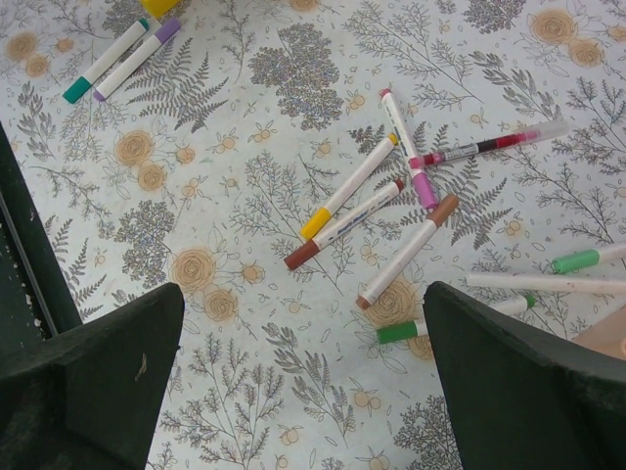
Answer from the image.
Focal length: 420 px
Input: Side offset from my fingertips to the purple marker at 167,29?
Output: Left by 15.0 centimetres
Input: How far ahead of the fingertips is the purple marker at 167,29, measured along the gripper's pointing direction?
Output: About 38.8 centimetres
